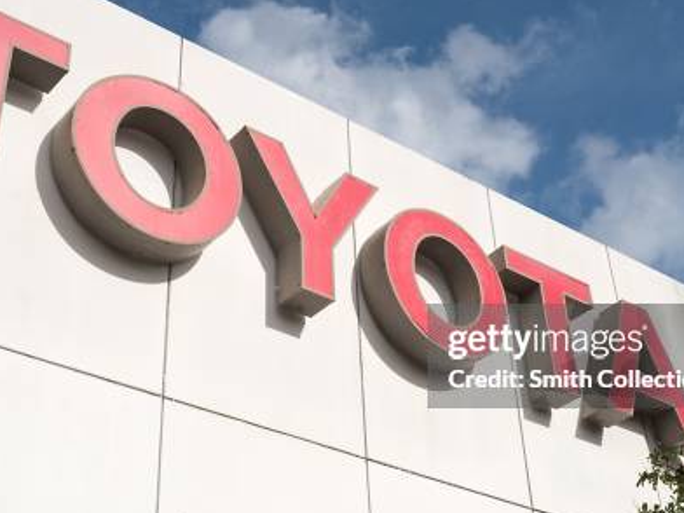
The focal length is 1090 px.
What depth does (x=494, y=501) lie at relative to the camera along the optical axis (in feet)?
40.4

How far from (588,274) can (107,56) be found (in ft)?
26.6

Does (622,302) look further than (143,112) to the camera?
Yes

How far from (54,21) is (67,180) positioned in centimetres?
212

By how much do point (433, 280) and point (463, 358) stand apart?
52.6 inches

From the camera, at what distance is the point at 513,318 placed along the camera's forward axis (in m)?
14.4

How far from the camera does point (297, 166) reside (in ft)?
42.2

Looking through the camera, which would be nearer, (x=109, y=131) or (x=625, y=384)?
(x=109, y=131)

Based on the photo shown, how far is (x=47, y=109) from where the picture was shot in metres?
10.7

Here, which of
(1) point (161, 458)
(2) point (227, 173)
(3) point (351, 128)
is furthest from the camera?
(3) point (351, 128)

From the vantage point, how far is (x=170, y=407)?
998 centimetres

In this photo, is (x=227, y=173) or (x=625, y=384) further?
(x=625, y=384)

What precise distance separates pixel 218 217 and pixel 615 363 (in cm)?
628

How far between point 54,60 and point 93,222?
1651mm

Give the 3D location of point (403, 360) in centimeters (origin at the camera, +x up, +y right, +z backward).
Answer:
(-119, 71, -1255)

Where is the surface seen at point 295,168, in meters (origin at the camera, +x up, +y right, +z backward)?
(1.04, -0.54, -12.79)

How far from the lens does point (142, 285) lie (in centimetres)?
1043

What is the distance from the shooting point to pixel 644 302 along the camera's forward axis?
1700cm

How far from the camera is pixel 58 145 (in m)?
10.3

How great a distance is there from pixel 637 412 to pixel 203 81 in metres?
7.45

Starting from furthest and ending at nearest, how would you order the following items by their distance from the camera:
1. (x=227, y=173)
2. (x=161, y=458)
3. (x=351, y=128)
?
(x=351, y=128)
(x=227, y=173)
(x=161, y=458)

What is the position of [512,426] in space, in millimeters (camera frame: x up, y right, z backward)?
(-2042, 2043, -13152)

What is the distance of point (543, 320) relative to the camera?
14316 millimetres
